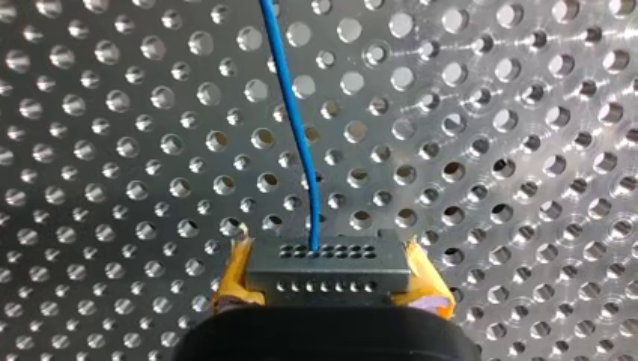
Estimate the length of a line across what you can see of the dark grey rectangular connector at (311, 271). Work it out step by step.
True span ≈ 4.1 cm
Edges: (247, 276), (409, 266)
Span in the image = √((409 - 247)² + (276 - 266)²) = 162 px
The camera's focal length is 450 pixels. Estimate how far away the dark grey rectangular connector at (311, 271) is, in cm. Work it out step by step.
Distance = focal length × true span / span in the image = 450 × 4.1 / 162 = 11.4 cm
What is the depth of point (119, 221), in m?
0.213
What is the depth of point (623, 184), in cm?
18.9
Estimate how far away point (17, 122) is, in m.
0.201
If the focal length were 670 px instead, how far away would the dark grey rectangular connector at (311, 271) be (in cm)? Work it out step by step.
Distance = focal length × true span / span in the image = 670 × 4.1 / 162 = 17.0 cm
